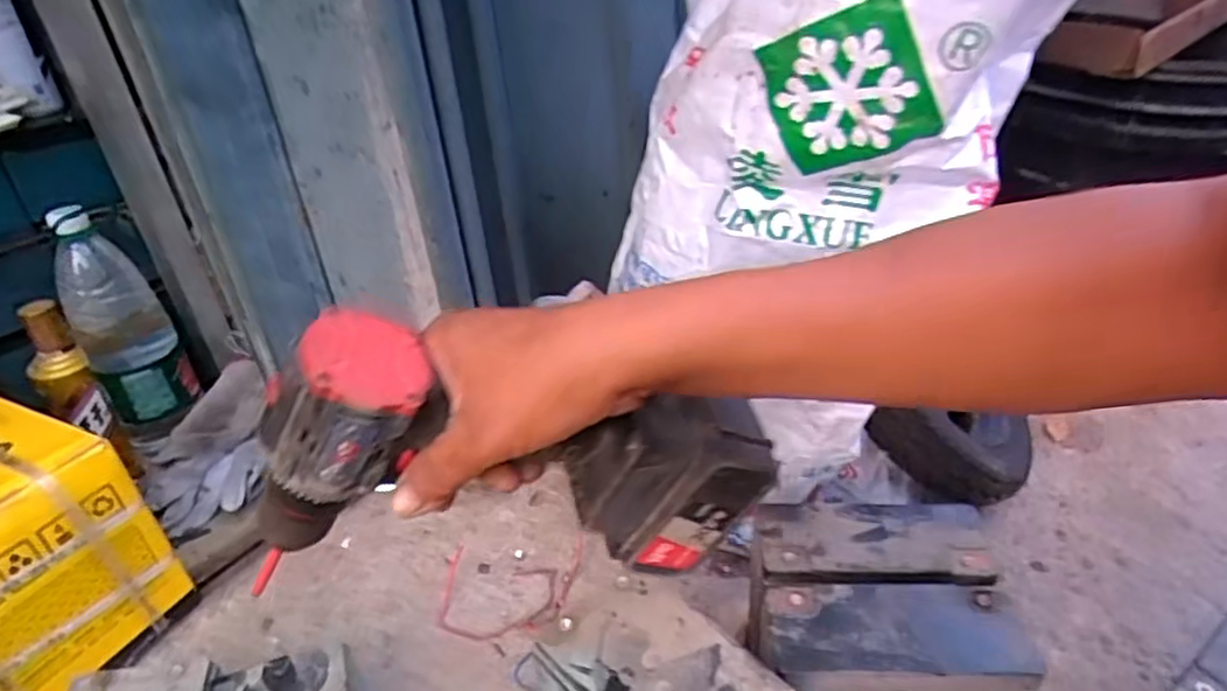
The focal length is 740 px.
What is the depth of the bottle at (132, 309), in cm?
78.4
